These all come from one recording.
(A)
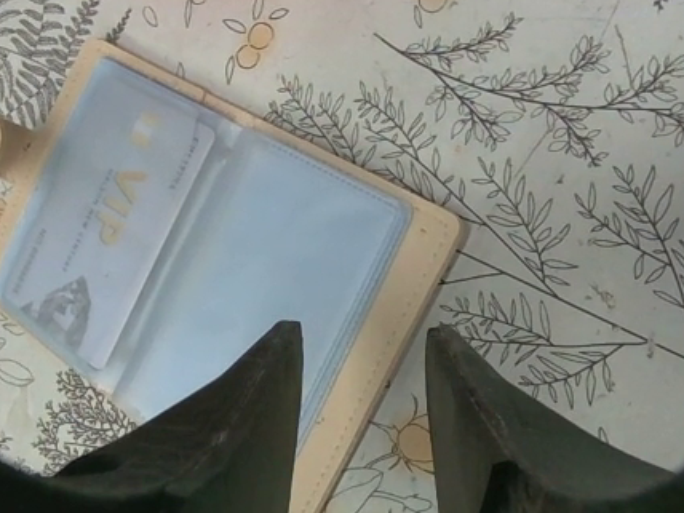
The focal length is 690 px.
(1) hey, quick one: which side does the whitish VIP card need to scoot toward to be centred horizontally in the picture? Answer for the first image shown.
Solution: right
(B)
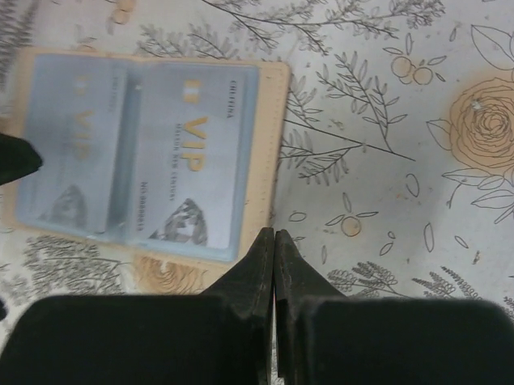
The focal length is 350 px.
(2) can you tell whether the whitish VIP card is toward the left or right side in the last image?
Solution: left
